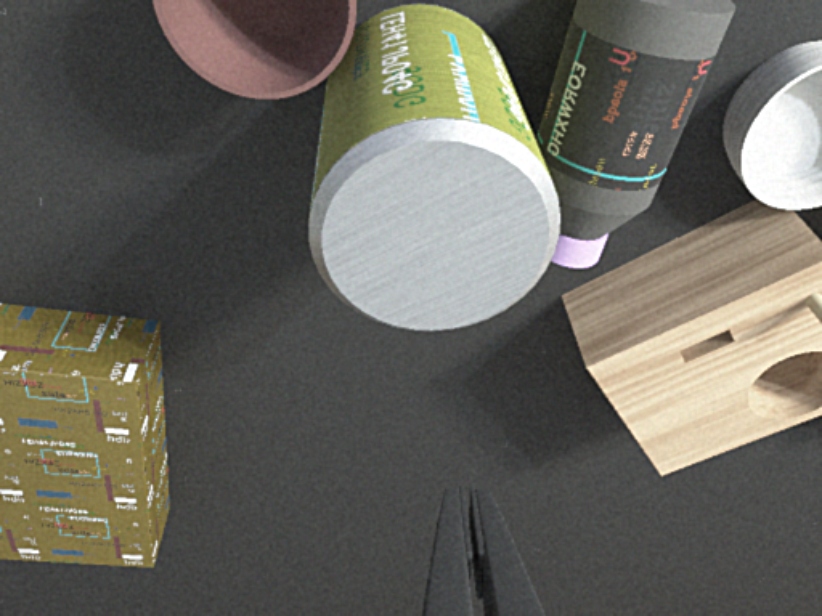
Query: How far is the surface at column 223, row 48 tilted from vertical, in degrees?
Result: 9
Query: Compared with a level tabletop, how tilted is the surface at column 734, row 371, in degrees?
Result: 0
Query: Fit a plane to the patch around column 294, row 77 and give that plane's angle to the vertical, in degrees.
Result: 3
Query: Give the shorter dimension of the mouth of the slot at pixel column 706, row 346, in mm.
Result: 9
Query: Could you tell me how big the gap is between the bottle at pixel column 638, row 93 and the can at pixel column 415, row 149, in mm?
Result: 11
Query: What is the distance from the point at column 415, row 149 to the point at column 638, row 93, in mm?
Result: 99
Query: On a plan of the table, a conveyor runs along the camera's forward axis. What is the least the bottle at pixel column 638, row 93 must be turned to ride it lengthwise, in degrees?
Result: 12
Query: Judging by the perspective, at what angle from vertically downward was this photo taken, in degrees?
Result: 40
